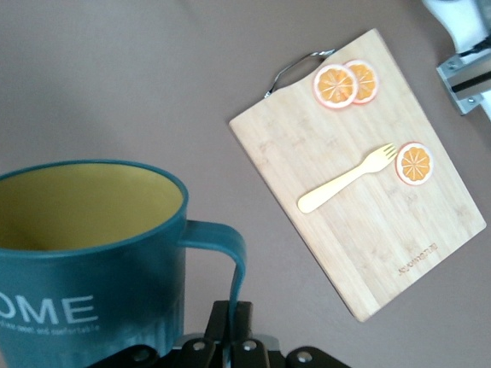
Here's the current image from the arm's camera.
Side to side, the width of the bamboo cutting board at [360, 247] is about 241 millimetres.
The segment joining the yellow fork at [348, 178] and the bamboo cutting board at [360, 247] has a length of 97 millimetres.
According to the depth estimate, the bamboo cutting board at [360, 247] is 454 millimetres from the camera.
